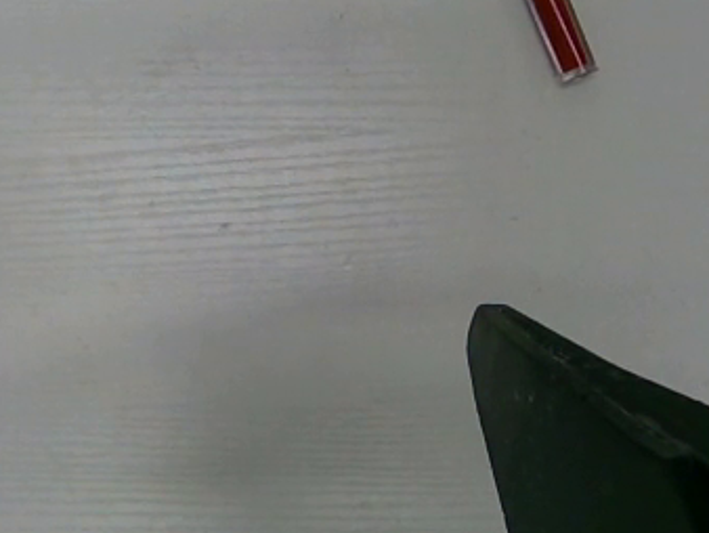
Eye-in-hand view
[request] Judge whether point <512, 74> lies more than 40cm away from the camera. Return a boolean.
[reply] false
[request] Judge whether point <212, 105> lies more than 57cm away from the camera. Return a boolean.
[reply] false
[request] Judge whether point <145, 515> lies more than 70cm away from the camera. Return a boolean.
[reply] false
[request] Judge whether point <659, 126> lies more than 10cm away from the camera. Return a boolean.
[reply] true
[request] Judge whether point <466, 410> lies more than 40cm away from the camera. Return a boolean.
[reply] false
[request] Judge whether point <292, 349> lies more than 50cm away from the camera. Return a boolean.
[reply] false
